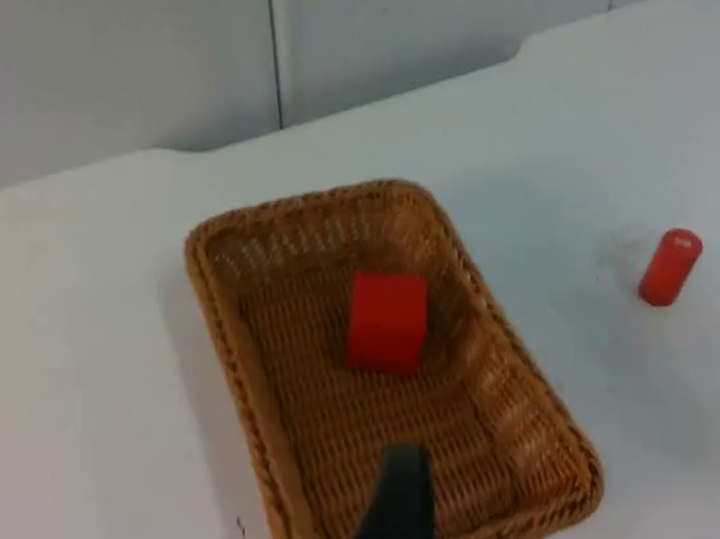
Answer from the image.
[request] How far away from the viewer does the spot at pixel [242, 339] sit, in millimetres?
[reply] Roughly 548 mm
[request] Calculate the distance from the cube at [386, 320] to the spot at pixel [703, 8]. I need it in millimetres.
[reply] Roughly 632 mm
[request] Which is closer to the camera if you compare the cylinder at [668, 268] and the spot at pixel [602, 143]?
[reply] The cylinder at [668, 268]
[request] From the viewpoint of this shot, is the basket at [255, 380] under 1000 mm away? Write 1 for yes and 0 for no.
[reply] 1
